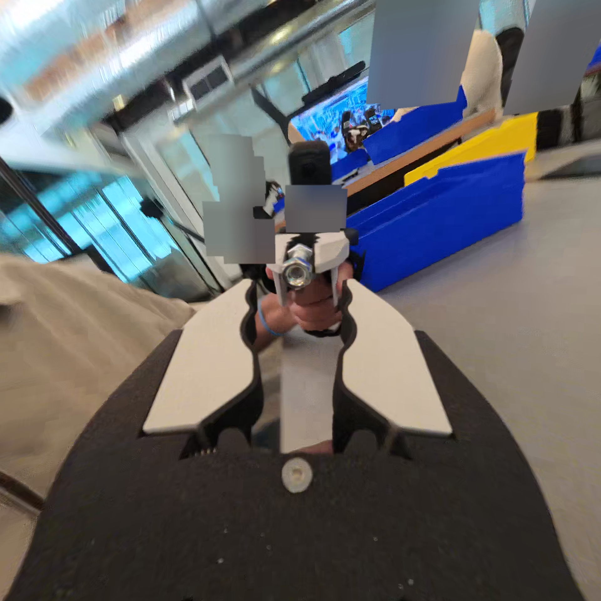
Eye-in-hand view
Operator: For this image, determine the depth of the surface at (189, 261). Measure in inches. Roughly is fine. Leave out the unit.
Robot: 175
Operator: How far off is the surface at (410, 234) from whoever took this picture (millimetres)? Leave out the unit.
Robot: 392
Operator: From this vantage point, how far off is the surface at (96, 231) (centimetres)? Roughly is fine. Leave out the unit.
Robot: 432
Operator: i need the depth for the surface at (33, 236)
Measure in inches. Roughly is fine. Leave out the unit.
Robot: 133
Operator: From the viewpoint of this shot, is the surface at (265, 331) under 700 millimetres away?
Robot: Yes.
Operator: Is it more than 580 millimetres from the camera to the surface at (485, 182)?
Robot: No.
